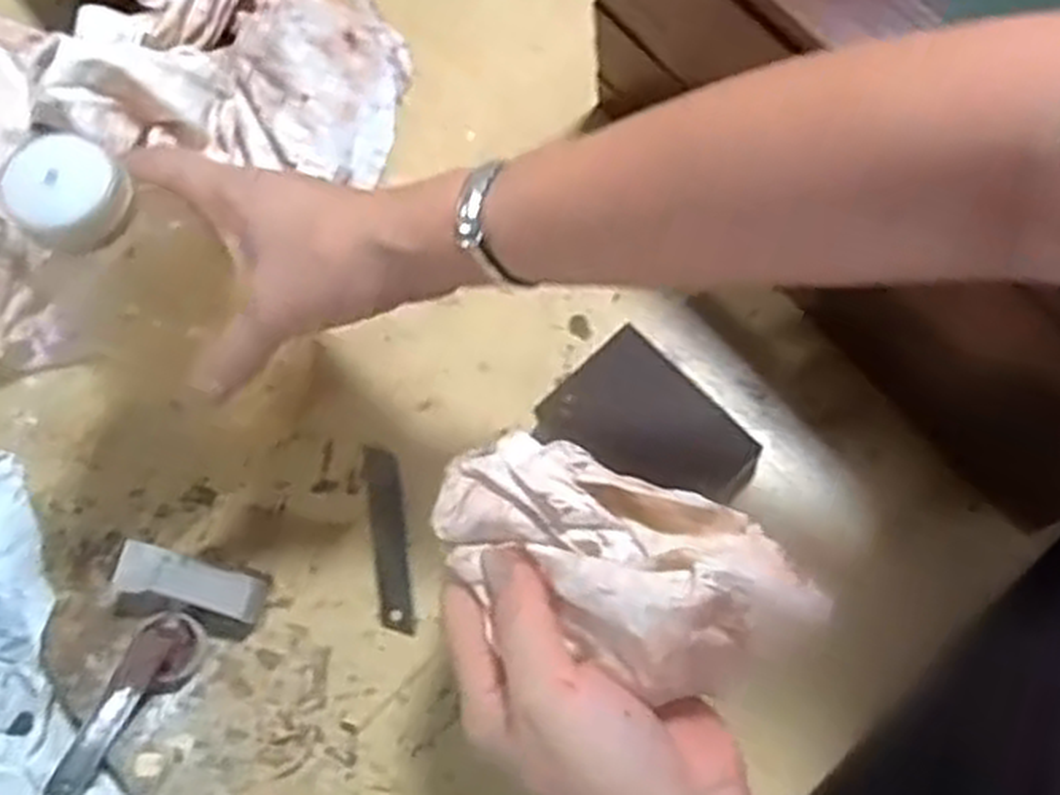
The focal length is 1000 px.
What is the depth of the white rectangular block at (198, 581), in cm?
49.9
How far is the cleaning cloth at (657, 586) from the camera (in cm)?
35.4
